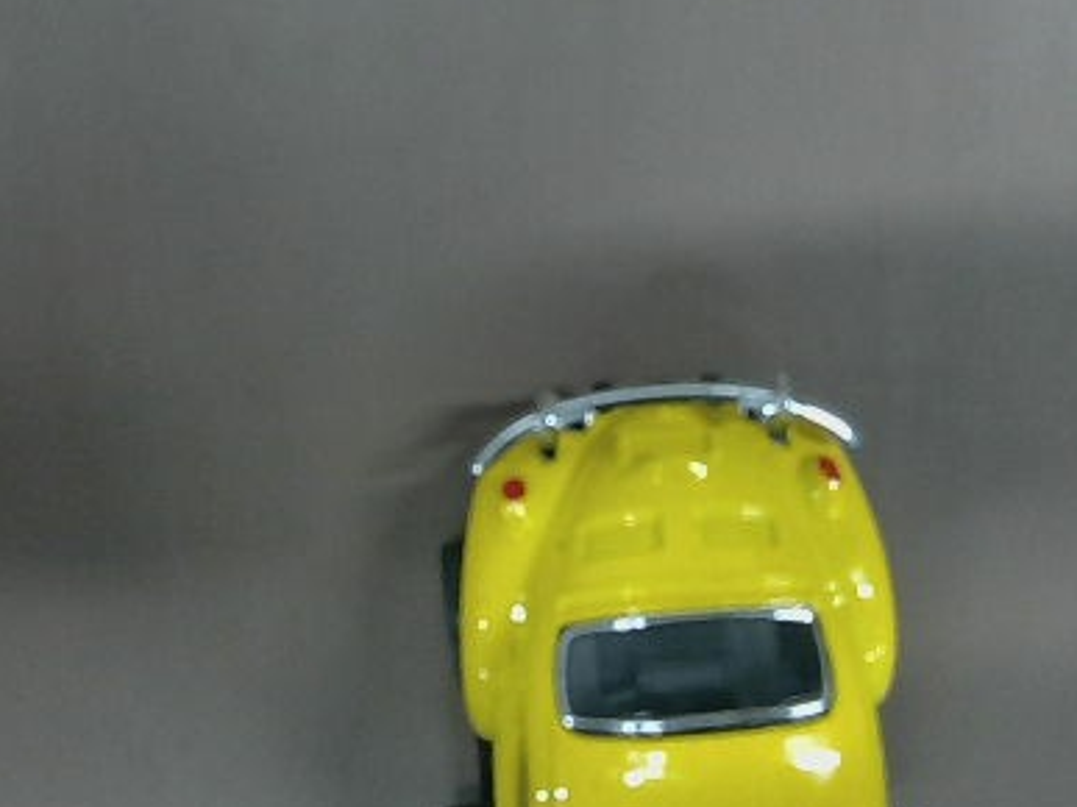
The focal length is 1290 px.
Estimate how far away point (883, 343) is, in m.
0.151
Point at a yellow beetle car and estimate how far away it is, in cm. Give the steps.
Pixel: (674, 633)
Opposite edges: (480, 736), (878, 736)
Span in pixels = 878 - 480 = 398 px
True span ~ 4.2 cm
Depth = focal length * true span / span in pixels = 1290 * 4.2 / 398 = 13.6 cm
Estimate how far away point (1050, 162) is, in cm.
14.7
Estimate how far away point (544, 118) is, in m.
0.141
